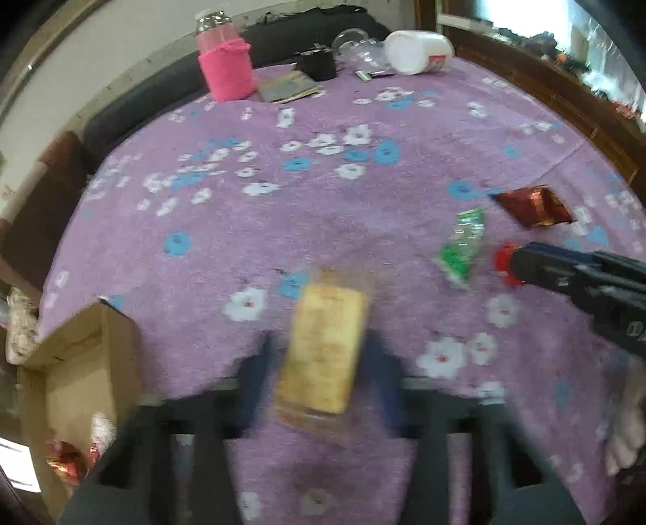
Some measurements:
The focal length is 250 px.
In this image, is pixel (x=439, y=336) over 16 centimetres away from the camera?
no

How far is pixel (x=500, y=291) from me, looking through this camera? Report lengths in centimeters. A rough figure will do.
12 centimetres

From the camera, how far is pixel (x=125, y=375)? Report lengths in centimeters. A rough figure will do.
11 centimetres

distance from pixel (x=492, y=344) to pixel (x=514, y=152)? Report lengths in centimeters. A rough figure will do.
22 centimetres

When you look at this photo, can you tell me which of the two, pixel (x=292, y=231) or pixel (x=492, y=344), is positioned farther away from the camera that took it?
pixel (x=292, y=231)

